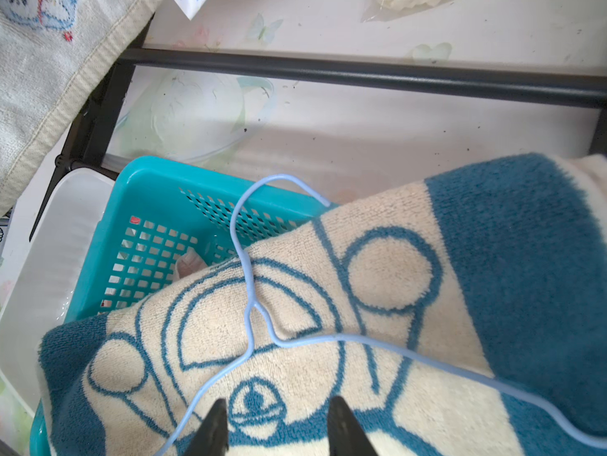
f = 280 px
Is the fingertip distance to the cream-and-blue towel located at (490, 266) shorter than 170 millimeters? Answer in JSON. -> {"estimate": true}
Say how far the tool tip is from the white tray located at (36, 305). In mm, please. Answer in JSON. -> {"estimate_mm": 403}
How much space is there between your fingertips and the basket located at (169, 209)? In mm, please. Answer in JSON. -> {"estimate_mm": 222}
